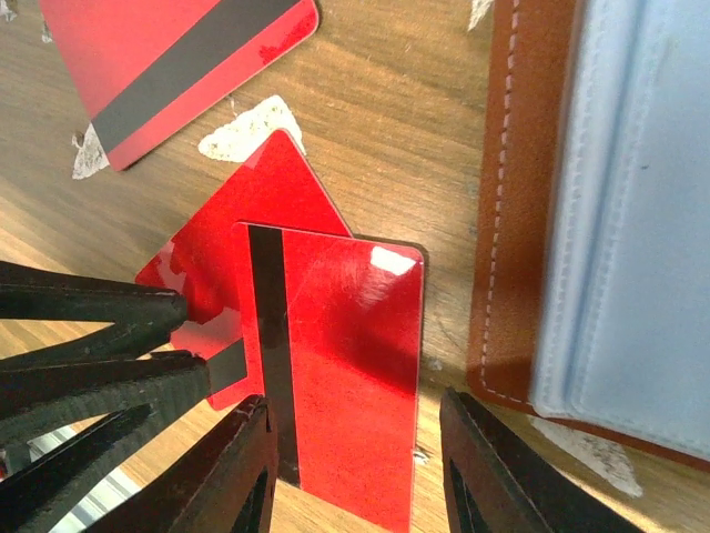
Suppose the red credit card at <149, 61> is centered in the frame; which way should the camera turn to center the pocketed red card at <331, 304> instead, left or right?
Answer: right
The gripper is over the pocketed red card at <331, 304> and must go to the red credit card at <149, 61>. Which way across the image should it move, right or left?
Answer: left
